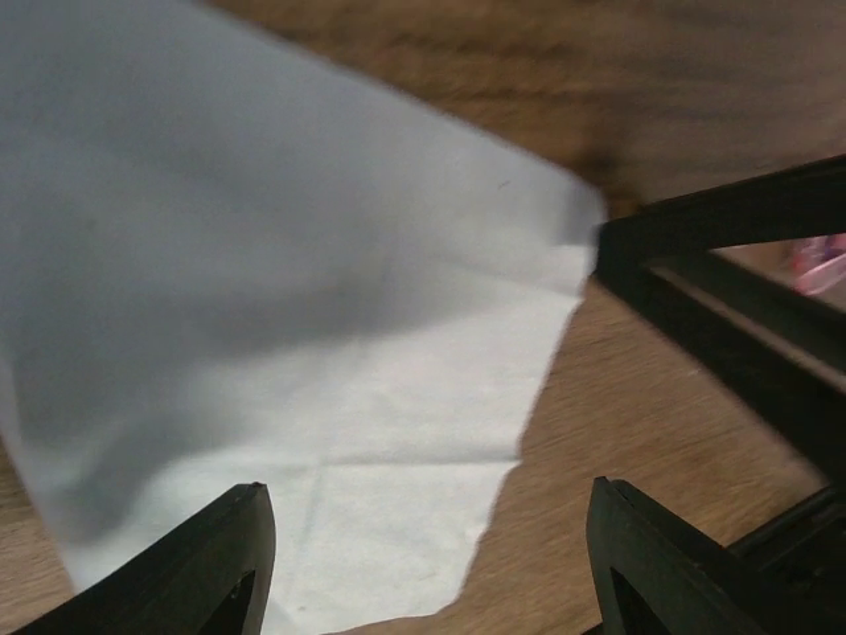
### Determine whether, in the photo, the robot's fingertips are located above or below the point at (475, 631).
Above

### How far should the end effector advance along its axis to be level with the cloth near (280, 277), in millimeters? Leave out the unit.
26

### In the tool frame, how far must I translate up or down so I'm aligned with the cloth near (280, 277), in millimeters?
36 up

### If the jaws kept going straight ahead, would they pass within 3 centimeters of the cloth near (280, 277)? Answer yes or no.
No

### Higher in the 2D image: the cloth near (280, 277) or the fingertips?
The cloth near (280, 277)

